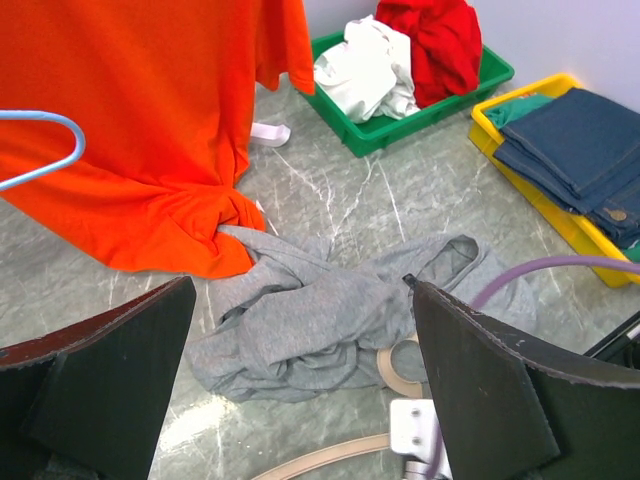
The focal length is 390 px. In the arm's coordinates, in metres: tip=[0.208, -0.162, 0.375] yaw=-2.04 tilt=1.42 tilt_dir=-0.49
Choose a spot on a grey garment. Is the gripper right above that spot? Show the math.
Grey garment: at (305, 322)
Where the gripper would land: (275, 414)
Error right in the picture ≈ 0.025 m
Error up in the picture ≈ 0.086 m
Picture right, in the arm's axes = (cos(yaw), sin(yaw)) = (cos(-2.04), sin(-2.04)) = (-0.452, -0.892)
Picture up, in the arm's axes = (-sin(yaw), cos(yaw)) = (0.892, -0.452)
Move = error right · picture right + error up · picture up = 0.025 · (-0.452, -0.892) + 0.086 · (0.892, -0.452) = (0.065, -0.061) m
Goal = tip + move = (0.208, -0.162) + (0.065, -0.061) = (0.273, -0.223) m
Length of the move = √(0.065² + (-0.061)²) = 0.089 m
Lined up (within 0.02 m)? 0.089 ≥ 0.02, so no
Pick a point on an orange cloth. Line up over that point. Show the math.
Orange cloth: at (156, 77)
Where the gripper would land: (275, 414)
Error right in the picture ≈ -0.155 m
Error up in the picture ≈ 0.301 m
Picture right, in the arm's axes = (cos(yaw), sin(yaw)) = (cos(-2.04), sin(-2.04)) = (-0.452, -0.892)
Picture up, in the arm's axes = (-sin(yaw), cos(yaw)) = (0.892, -0.452)
Move = error right · picture right + error up · picture up = -0.155 · (-0.452, -0.892) + 0.301 · (0.892, -0.452) = (0.339, 0.002) m
Goal = tip + move = (0.208, -0.162) + (0.339, 0.002) = (0.547, -0.160) m
Length of the move = √(0.339² + 0.002²) = 0.339 m
Lined up to begin with (within 0.02 m)? 0.339 ≥ 0.02, so no
